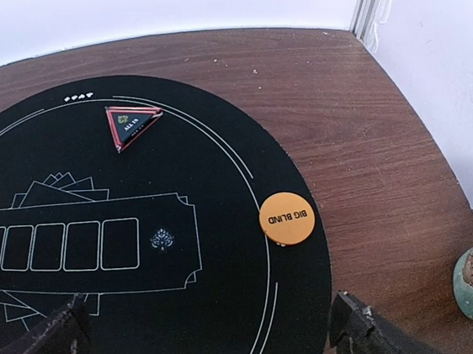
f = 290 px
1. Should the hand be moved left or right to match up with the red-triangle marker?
left
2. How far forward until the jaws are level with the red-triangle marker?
23.0 cm
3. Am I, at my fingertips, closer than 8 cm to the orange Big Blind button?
no
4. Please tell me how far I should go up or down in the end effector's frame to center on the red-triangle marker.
0.9 cm up
